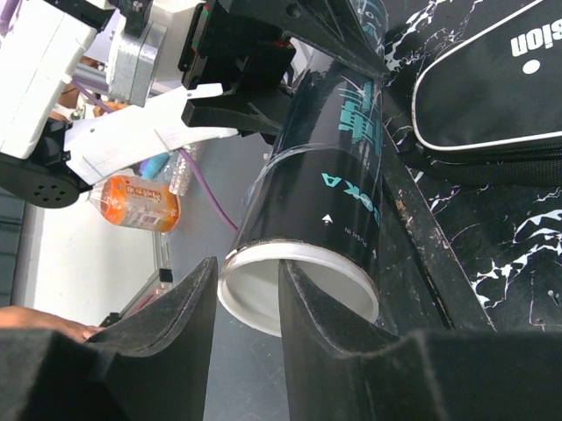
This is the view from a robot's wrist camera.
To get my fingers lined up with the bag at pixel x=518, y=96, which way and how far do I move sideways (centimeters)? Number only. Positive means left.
-20.7

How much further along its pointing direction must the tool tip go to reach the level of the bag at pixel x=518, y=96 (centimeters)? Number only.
17.6

